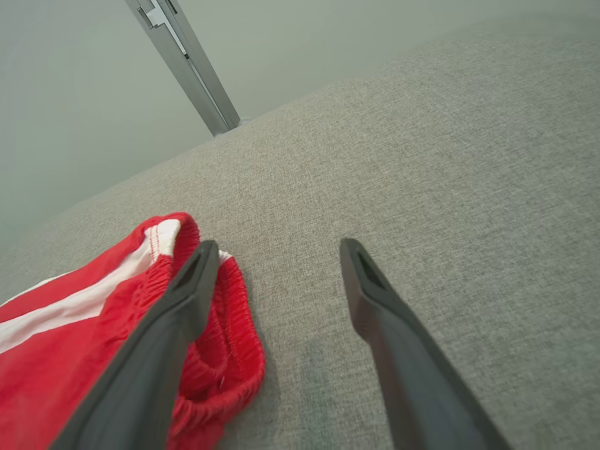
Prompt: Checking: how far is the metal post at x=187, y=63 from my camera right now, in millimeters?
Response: 515

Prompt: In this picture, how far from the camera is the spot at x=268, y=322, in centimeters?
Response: 15.5

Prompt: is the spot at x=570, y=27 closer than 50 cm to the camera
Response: yes

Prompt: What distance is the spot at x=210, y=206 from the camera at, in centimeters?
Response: 23.5

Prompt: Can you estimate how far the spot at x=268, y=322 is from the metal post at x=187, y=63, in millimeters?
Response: 522

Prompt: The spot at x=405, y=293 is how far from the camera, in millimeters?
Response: 145

